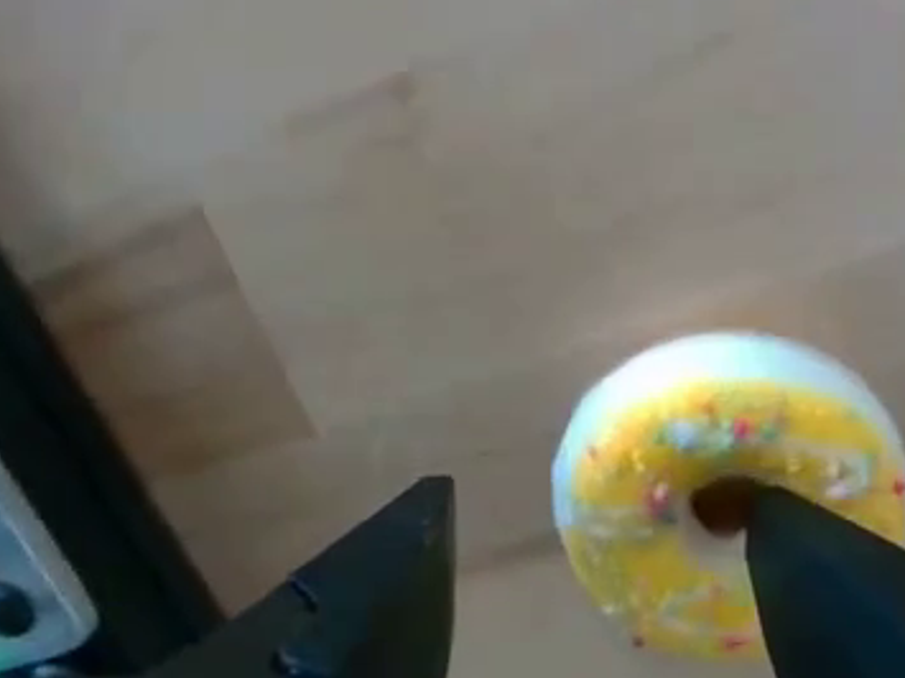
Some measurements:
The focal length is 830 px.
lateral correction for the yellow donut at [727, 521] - right
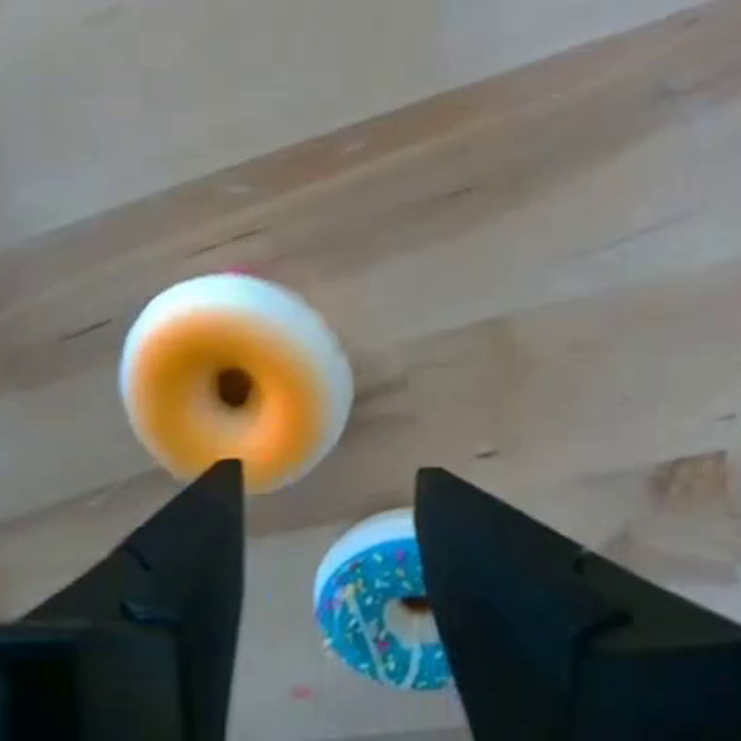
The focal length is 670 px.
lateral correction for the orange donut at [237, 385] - left
